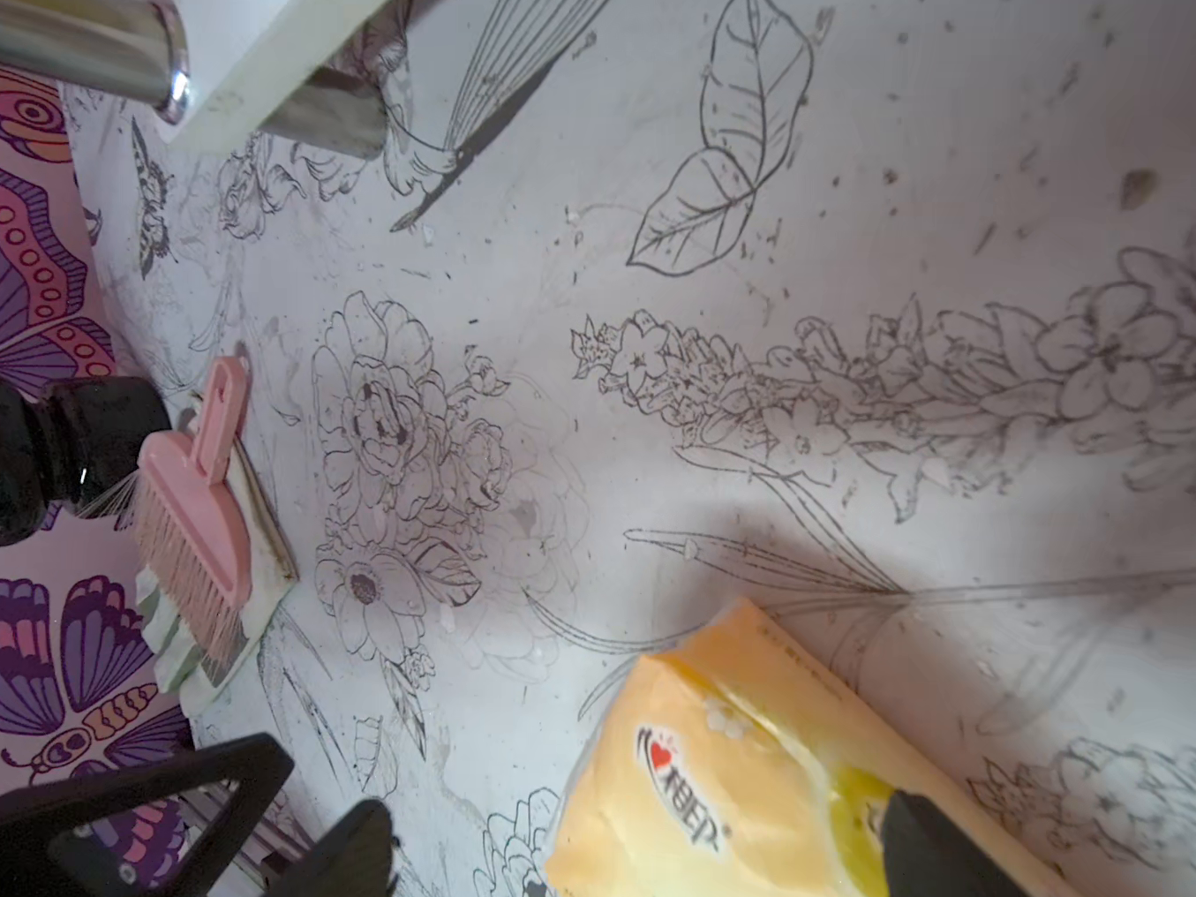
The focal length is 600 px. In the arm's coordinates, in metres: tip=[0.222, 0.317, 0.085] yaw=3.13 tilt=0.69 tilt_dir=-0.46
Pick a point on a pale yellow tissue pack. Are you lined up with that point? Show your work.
Pale yellow tissue pack: at (716, 864)
Spot straight below the gripper: (754, 724)
Offset right in the image ~ -0.004 m
Offset up in the image ~ -0.029 m
Image right, in the arm's axes = (cos(yaw), sin(yaw)) = (cos(3.13), sin(3.13)) = (-1.000, 0.012)
Image up, in the arm's axes = (-sin(yaw), cos(yaw)) = (-0.012, -1.000)
Move = offset right * image right + offset up * image up = -0.004 * (-1.000, 0.012) + (-0.029) * (-0.012, -1.000) = (0.004, 0.029) m
New position = tip + move = (0.222, 0.317) + (0.004, 0.029) = (0.226, 0.346) m
Distance to move = sqrt(0.004**2 + 0.029**2) = 0.029 m
Lined up (within 0.02 m)? 0.029 >= 0.02, so no
